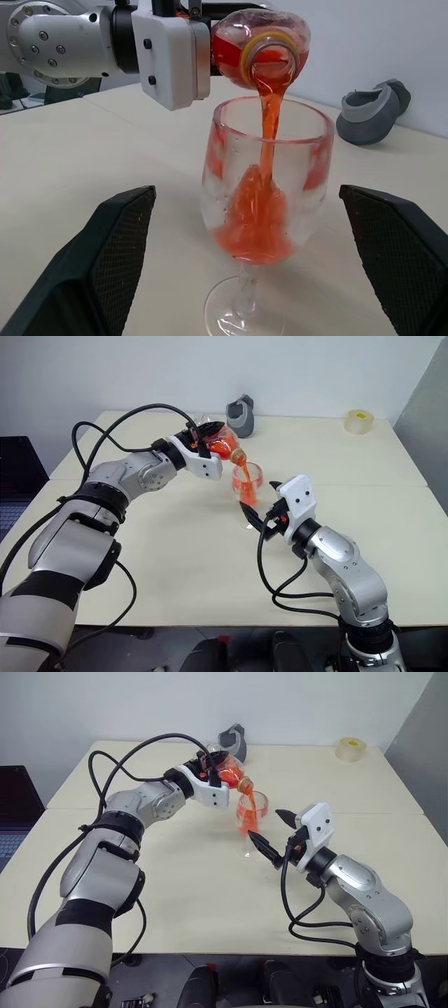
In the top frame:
further back: point (x=416, y=227) or point (x=412, y=84): Point (x=412, y=84)
point (x=419, y=244) z distance from camera: 6.3 centimetres
farther one between point (x=49, y=76) and point (x=274, y=78): Point (x=49, y=76)
closer to camera (point (x=102, y=306) vs point (x=227, y=69)): Point (x=102, y=306)
point (x=227, y=69) ↔ point (x=274, y=78) distance: 2.7 centimetres
